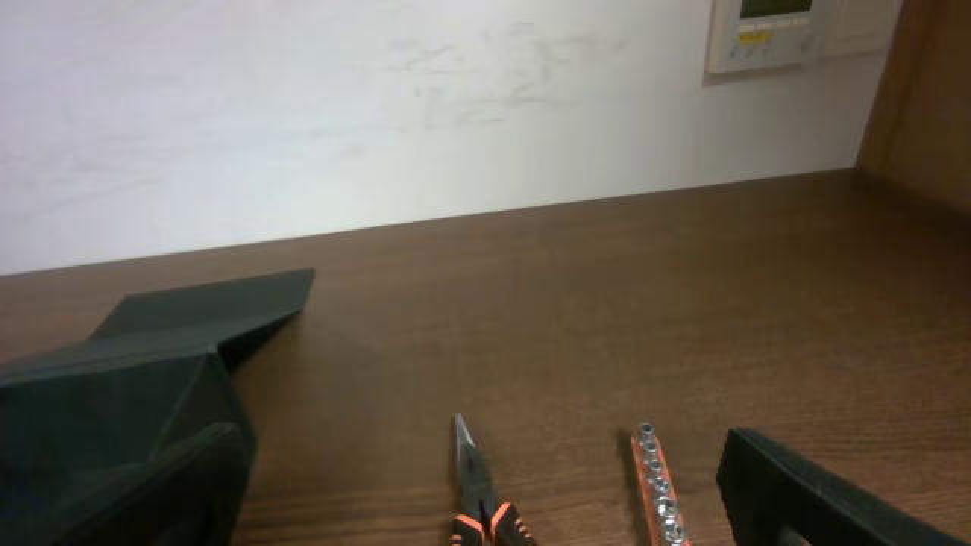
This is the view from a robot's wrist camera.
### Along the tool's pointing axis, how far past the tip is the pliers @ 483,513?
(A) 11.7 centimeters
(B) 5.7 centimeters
A

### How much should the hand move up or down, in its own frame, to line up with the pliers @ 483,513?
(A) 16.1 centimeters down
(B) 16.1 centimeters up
A

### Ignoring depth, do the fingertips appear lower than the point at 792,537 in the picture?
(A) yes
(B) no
B

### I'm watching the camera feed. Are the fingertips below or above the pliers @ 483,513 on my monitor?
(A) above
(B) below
A

